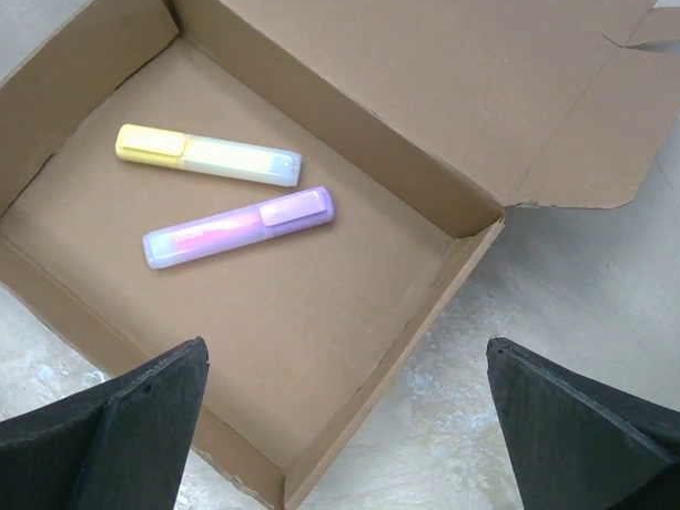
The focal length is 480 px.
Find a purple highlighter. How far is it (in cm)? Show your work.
Location: (176, 244)
Edge pixels: (146, 253), (332, 202)
Size in pixels = √((332 - 146)² + (253 - 202)²) = 193 px
Real size ≈ 11.6 cm
Distance = focal length · real size / size in pixels = 480 · 11.6 / 193 = 28.8 cm
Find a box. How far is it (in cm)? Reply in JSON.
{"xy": [467, 97], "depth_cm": 28.5}
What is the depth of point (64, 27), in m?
0.265
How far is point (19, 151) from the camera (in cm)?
28.7
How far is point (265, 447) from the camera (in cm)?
28.2
